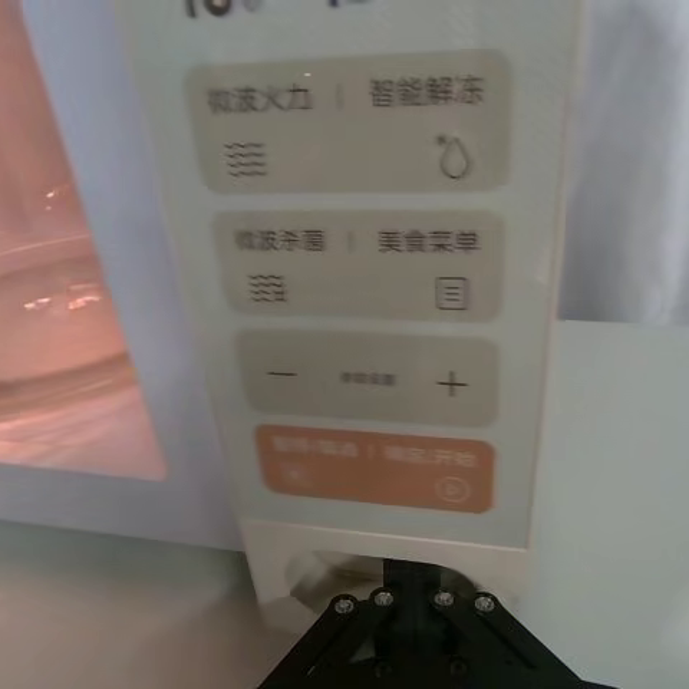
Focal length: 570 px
Pick the farther one: the orange key or the button.
A. the button
B. the orange key
A
From end to end, how long is the orange key?
A. 2.3 inches
B. 5.0 inches
C. 10.8 inches
A
